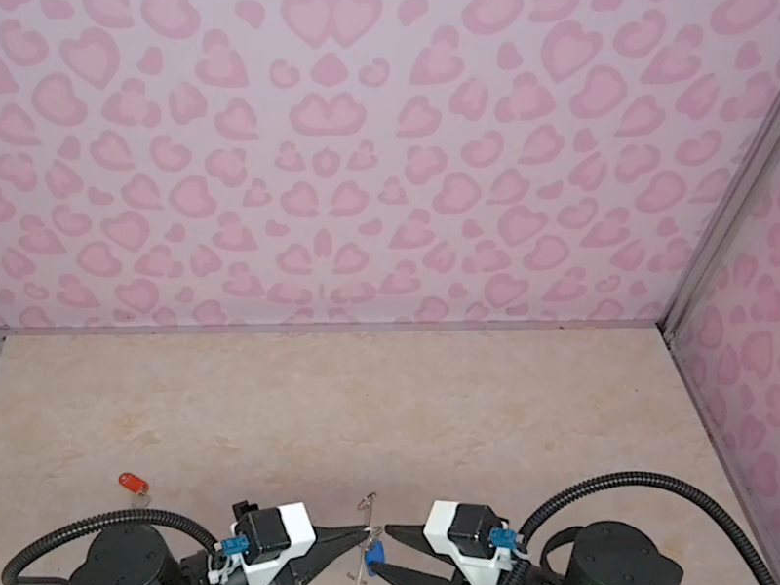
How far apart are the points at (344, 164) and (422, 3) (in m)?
0.230
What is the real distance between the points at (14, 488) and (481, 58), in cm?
85.8
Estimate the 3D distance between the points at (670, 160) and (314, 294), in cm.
55.3
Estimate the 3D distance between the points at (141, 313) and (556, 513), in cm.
87.8
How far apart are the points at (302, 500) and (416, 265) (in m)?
0.427
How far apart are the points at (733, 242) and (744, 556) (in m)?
0.764
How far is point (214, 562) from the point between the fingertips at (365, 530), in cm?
15.6
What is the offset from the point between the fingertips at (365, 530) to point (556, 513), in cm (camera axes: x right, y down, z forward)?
12.6, -3.0, -9.4
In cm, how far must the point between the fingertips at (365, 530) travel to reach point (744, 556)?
27.3
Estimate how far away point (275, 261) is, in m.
1.166
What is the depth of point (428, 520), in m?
0.550
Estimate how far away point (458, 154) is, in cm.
102.3
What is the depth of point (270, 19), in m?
0.889
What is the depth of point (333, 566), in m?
0.623
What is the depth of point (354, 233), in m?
1.120
